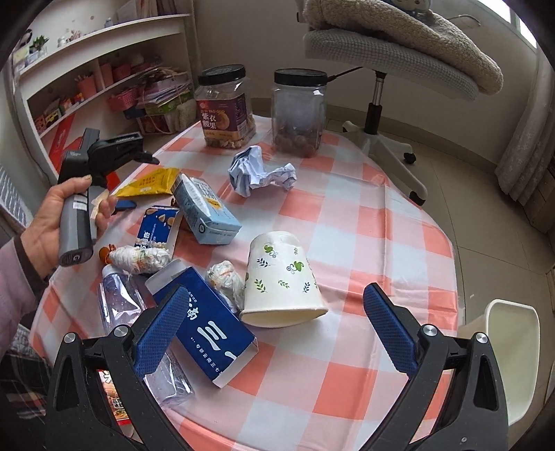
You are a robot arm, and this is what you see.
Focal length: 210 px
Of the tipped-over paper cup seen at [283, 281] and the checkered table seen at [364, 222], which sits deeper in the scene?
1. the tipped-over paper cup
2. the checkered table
2
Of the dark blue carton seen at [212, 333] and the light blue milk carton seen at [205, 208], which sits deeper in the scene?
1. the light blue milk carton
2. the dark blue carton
1
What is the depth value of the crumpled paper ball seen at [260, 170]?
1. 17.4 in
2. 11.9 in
2
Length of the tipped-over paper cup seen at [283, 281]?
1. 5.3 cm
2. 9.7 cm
2
